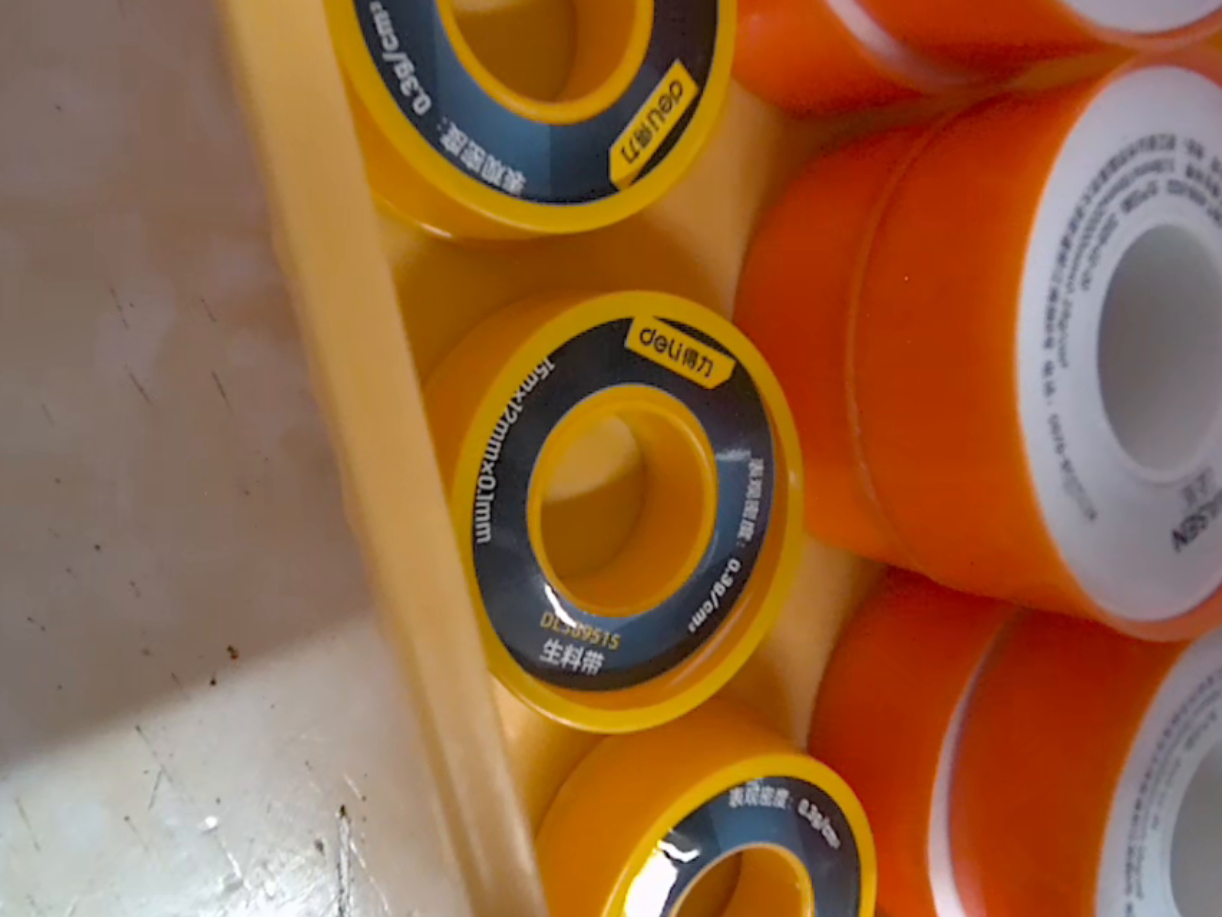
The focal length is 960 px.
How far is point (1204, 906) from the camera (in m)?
0.150
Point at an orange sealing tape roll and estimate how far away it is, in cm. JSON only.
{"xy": [1171, 812], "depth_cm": 14.3}
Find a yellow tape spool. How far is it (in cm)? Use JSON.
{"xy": [605, 406], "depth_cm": 12.5}
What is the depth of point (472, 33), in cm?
12.0
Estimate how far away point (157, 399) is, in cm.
11.5
